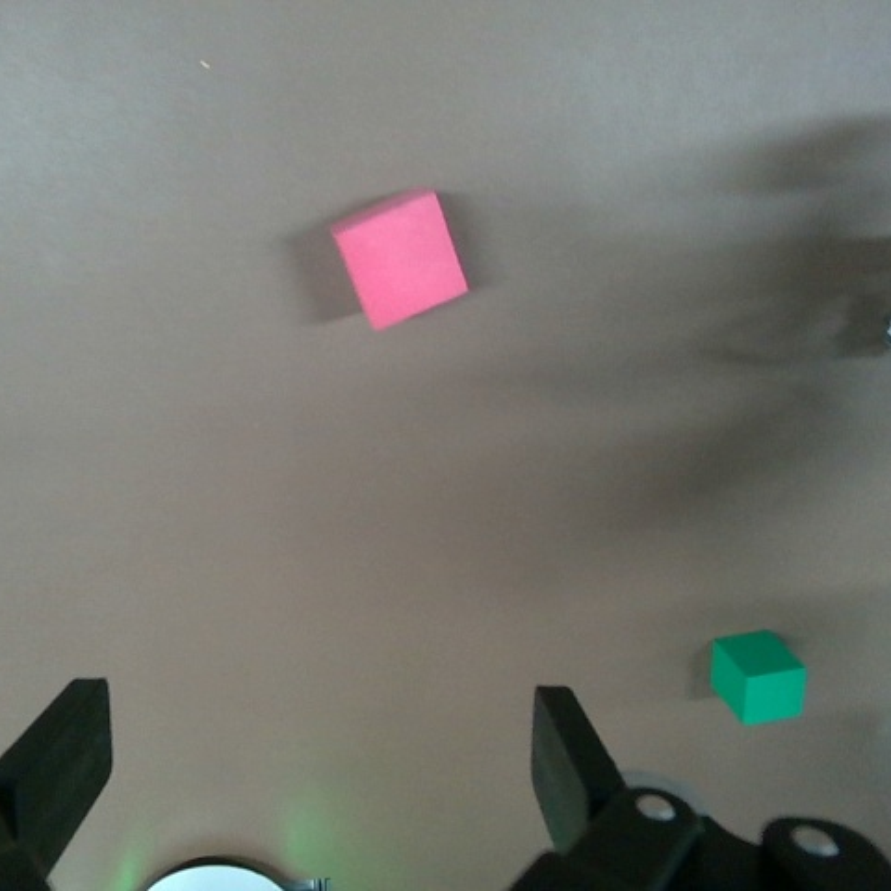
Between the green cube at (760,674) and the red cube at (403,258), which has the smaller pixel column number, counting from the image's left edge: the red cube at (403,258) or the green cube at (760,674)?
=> The red cube
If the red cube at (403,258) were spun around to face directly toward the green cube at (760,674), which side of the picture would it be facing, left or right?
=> Right
